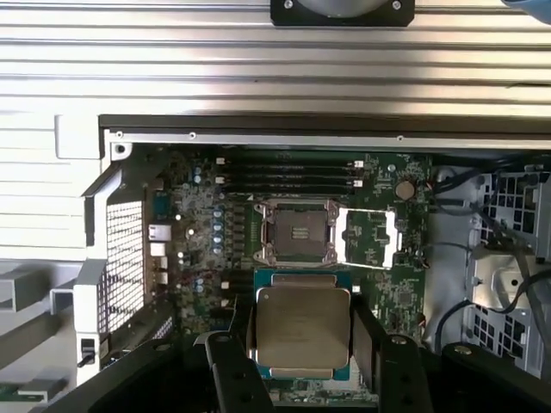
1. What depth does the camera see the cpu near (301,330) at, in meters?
approx. 0.156 meters
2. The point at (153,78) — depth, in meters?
approx. 0.394 meters
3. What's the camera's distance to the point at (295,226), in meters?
approx. 0.379 meters
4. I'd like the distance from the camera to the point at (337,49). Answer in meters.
approx. 0.384 meters
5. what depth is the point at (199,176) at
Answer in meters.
approx. 0.370 meters
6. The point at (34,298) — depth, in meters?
approx. 0.400 meters
